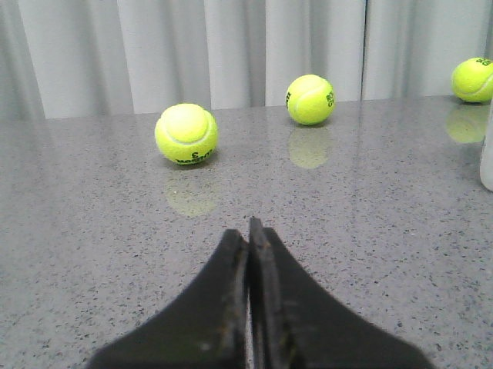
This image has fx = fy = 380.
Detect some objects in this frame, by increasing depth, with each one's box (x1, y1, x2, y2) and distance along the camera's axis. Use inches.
yellow tennis ball: [155, 103, 218, 165]; 15.6 in
yellow tennis ball: [286, 75, 335, 125]; 19.9 in
yellow tennis ball: [451, 57, 493, 102]; 22.1 in

